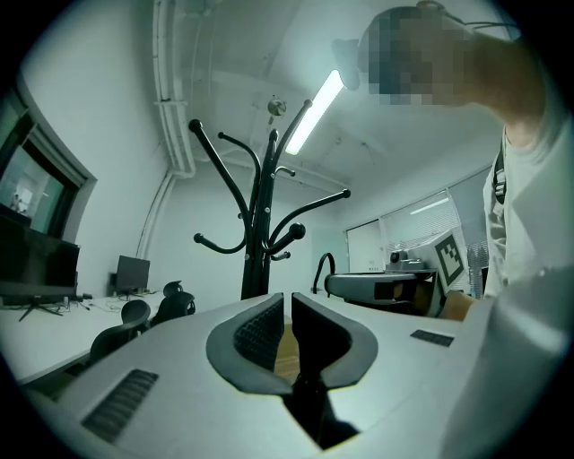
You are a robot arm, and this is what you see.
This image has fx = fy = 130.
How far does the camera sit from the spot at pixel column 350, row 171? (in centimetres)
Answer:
301.8 centimetres
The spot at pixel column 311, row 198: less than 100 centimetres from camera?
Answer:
nope
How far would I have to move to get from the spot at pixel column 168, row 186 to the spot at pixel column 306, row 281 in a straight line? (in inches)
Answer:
125.2 inches
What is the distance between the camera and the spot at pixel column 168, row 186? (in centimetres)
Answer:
185.8 centimetres
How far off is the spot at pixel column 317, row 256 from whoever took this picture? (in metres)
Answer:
2.912 metres
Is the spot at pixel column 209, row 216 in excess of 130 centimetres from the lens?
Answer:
yep
